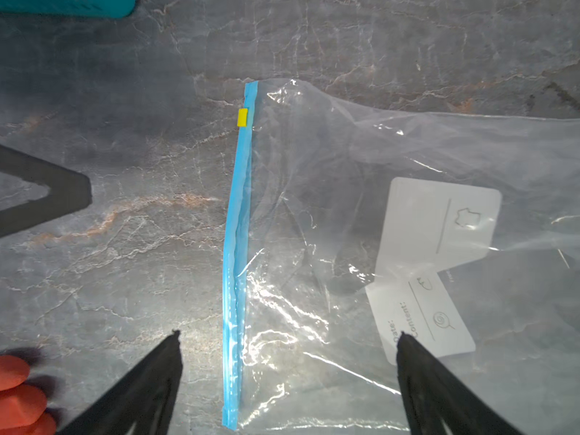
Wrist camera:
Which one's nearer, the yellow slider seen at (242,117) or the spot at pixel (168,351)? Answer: The spot at pixel (168,351)
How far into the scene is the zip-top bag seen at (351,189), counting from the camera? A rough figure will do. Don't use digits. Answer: Twenty centimetres
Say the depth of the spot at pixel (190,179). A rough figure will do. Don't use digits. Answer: Twenty-one centimetres
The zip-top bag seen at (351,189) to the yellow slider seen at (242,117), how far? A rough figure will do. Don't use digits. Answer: Eleven centimetres
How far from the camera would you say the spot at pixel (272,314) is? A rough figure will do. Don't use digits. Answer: Twenty-one centimetres
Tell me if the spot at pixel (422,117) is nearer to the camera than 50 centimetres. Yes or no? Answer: Yes
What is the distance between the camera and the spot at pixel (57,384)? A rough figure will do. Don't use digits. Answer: Twenty-one centimetres
